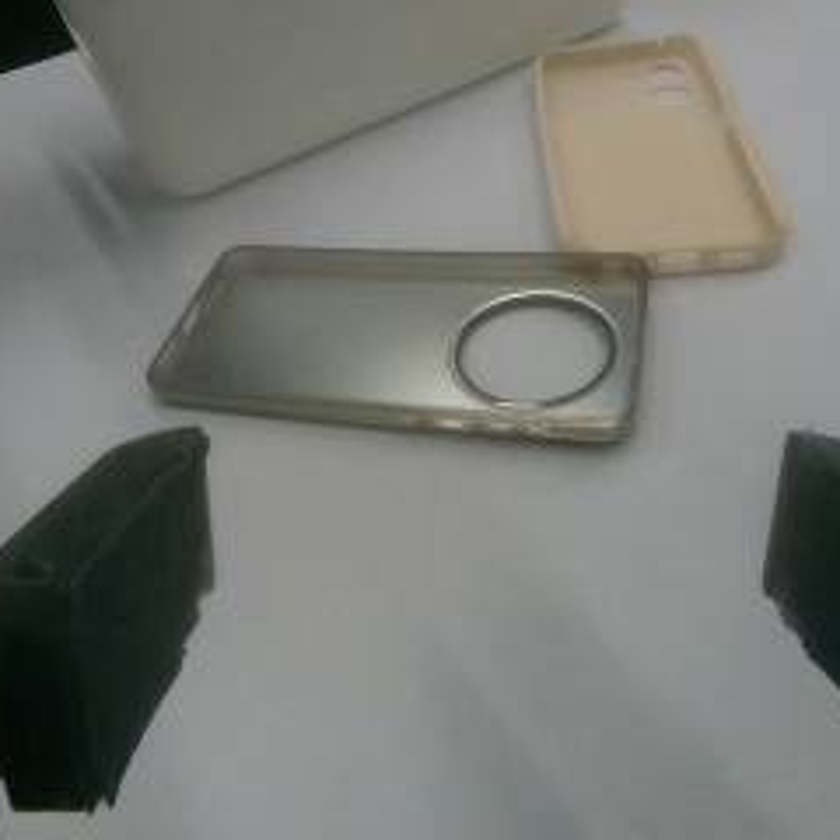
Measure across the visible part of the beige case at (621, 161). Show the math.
True span ≈ 8.3 cm
Opposite edges: (546, 169), (751, 148)
Span in the image = sqrt((751 - 546)^2 + (169 - 148)^2) = 206 px
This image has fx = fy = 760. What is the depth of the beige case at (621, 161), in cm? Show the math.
Distance = focal length * true span / span in the image = 760 * 8.3 / 206 = 30.6 cm
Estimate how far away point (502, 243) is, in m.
0.299
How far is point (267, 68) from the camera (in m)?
0.319
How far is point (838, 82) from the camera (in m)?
0.342
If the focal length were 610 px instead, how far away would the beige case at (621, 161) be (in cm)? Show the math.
Distance = focal length * true span / span in the image = 610 * 8.3 / 206 = 24.6 cm
